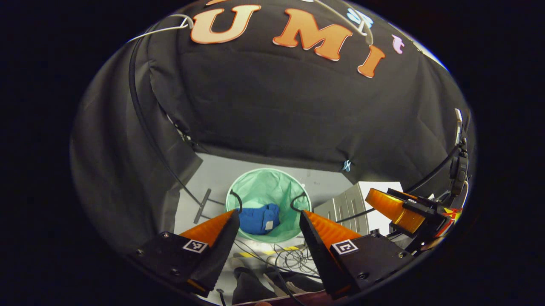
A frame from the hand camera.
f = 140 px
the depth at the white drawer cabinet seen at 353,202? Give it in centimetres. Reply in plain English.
The white drawer cabinet seen at 353,202 appears at a camera distance of 54.8 cm.

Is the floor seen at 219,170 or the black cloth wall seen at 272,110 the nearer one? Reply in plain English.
The floor seen at 219,170 and the black cloth wall seen at 272,110 differ in depth, and the closer of them is the black cloth wall.

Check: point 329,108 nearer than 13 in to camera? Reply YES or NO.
NO

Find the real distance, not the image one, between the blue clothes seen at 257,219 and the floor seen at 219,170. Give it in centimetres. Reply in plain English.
The segment joining the blue clothes seen at 257,219 and the floor seen at 219,170 has a length of 53.9 cm.

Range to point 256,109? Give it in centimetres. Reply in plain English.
The z-distance from the camera to point 256,109 is 72.9 cm.

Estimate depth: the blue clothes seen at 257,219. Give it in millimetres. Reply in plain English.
The blue clothes seen at 257,219 has a depth from the camera of 789 mm.

